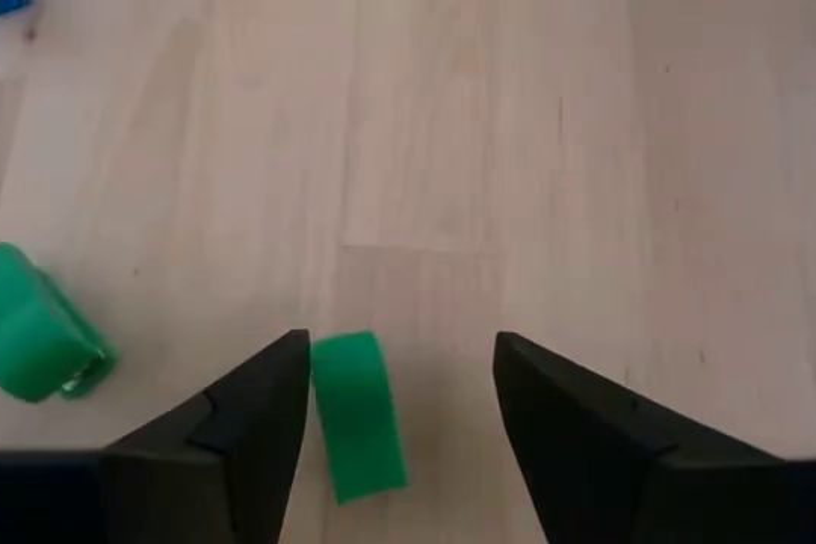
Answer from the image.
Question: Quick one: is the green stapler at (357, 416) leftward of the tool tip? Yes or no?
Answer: Yes.

